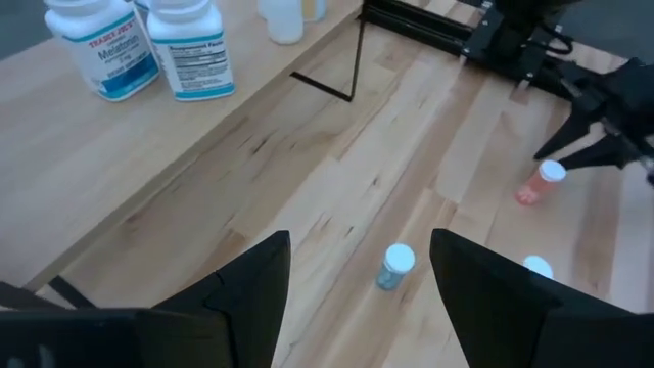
Looking through the wrist camera, do I go up or down to face the teal bottle at (396, 268) head-on? Answer in JSON. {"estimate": "down"}
Side of the teal bottle at (396, 268) with respect to the end effector: left or right? Answer in JSON. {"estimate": "right"}
i need the depth for the teal bottle at (396, 268)
I need it in centimeters. Answer in JSON. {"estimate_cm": 29.3}
